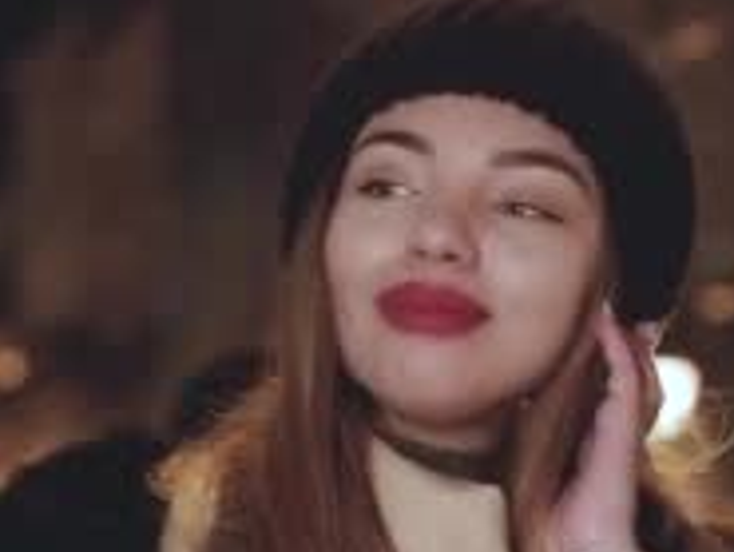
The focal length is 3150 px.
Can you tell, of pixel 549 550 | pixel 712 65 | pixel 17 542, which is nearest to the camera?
pixel 17 542

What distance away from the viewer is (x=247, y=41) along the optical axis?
5466 centimetres

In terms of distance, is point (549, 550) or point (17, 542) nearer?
point (17, 542)

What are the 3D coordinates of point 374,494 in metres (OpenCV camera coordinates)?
(0.01, 0.19, 2.80)

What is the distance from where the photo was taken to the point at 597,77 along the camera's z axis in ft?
9.80

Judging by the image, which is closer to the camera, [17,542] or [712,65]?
[17,542]

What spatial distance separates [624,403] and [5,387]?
65.7m

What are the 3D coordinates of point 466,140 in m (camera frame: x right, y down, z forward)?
(0.09, -0.12, 2.91)

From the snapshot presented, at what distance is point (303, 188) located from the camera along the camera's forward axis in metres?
3.02

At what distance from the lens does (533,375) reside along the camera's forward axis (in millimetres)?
2884

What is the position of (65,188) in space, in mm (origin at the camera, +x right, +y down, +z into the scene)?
(-6585, -1912, 68579)

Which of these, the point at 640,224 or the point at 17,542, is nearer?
the point at 17,542

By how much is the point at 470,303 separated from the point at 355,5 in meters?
45.8

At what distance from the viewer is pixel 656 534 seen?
304 centimetres

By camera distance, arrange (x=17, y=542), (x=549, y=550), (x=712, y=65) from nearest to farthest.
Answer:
(x=17, y=542) < (x=549, y=550) < (x=712, y=65)

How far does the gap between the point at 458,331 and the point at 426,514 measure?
17cm

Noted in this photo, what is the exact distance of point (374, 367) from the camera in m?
2.80

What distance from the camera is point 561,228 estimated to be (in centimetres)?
292

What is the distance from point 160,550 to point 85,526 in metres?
0.09

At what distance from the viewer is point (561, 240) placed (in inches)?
114

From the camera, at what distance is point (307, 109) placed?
3.08m

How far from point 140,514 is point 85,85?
6469cm

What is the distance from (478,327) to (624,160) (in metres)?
0.29
